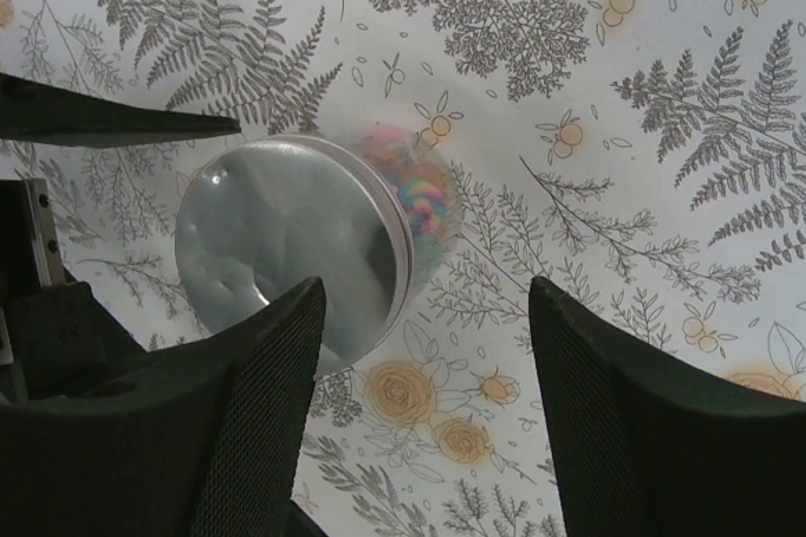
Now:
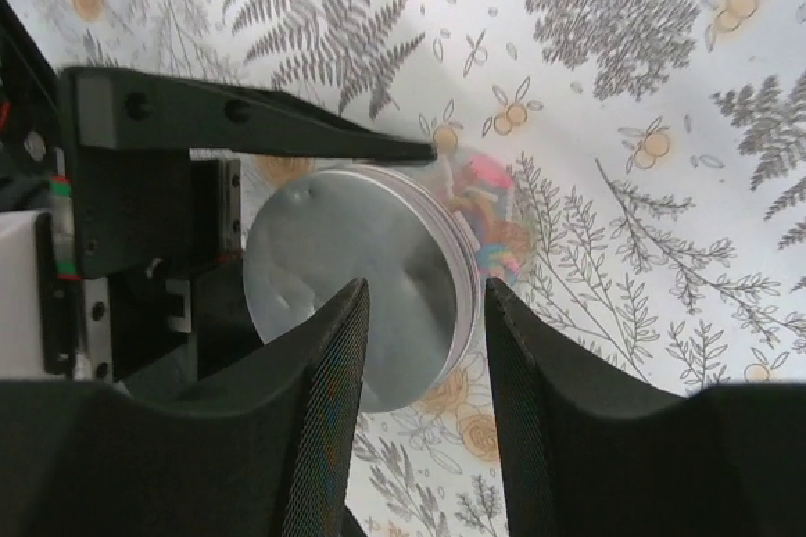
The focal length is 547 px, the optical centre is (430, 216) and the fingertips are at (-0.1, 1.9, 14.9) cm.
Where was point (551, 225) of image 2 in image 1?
[489, 224]
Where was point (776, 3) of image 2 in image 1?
out of view
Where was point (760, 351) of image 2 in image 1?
[692, 305]
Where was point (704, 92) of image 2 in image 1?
[603, 82]
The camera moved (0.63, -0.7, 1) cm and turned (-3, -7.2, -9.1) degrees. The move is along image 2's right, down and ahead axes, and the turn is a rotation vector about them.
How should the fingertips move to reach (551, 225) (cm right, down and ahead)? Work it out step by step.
Match in image 1: (489, 224)
Lens distortion: small
Corrected for the turn = (489, 224) rotated by (3, 7.2, 9.1) degrees = (560, 210)
Shift in y = 210 - 225 = -15 px
Pixels from centre = 210 - 216 = -6 px
Depth = (focal length · move down - pixels from centre · move ahead) / shift = (547 · (-0.7) - (-6) · 1) / (-15) = (-382.9 - (-6)) / (-15) = -376.9 / (-15) = 25.1 cm
Right of the camera = (x - centre x) · depth / focal length = (551 - 430) · 25.1 / 547 = 5.6 cm
Down from the camera = (y - centre y) · depth / focal length = (225 - 216) · 25.1 / 547 = 0.4 cm
Offset = (right, down, depth) - fingertips = (5.6, 0.4, 25.1) - (-0.1, 1.9, 14.9) = (5.7, -1.5, 10.2) cm
If I closed now, would that point be between the fingertips? no
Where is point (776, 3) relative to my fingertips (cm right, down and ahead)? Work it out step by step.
Match in image 1: out of view, so can't triangulate
Estimated depth ≈ 19.8 cm
Right of the camera ≈ 12.7 cm
Down from the camera ≈ -7.8 cm
Offset = (right, down, depth) - fingertips = (12.7, -7.8, 19.8) - (-0.1, 1.9, 14.9) = (12.8, -9.7, 4.9) cm
If I closed now, would that point be between the fingertips? no
